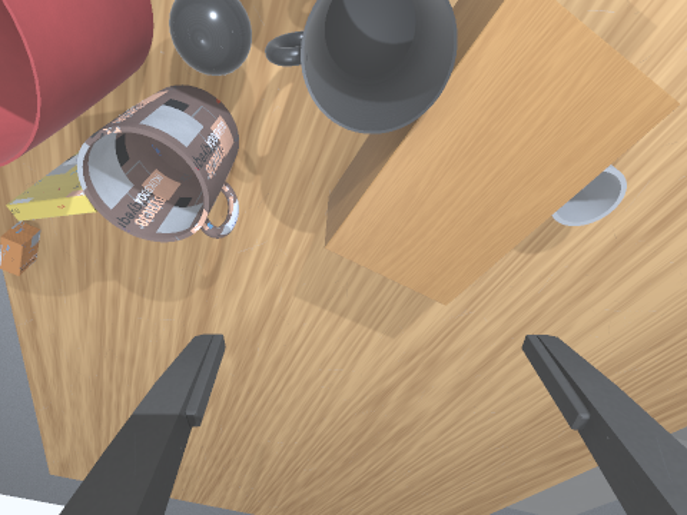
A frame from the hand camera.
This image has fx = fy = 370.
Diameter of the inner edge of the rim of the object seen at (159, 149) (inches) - 3.3 inches
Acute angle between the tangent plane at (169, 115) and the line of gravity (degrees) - 1°
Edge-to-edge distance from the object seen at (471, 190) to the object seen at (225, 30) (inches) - 4.6 inches
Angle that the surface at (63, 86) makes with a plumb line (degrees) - 1°
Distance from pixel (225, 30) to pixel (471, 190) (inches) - 7.9 inches
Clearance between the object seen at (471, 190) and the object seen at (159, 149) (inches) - 3.2 inches
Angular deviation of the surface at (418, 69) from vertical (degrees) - 5°
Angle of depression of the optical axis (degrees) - 51°
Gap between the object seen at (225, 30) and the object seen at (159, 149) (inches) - 0.9 inches
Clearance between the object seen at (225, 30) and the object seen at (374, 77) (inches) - 0.7 inches
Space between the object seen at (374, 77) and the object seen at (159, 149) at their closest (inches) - 2.8 inches
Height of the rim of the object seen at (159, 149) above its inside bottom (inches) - 3.9 inches
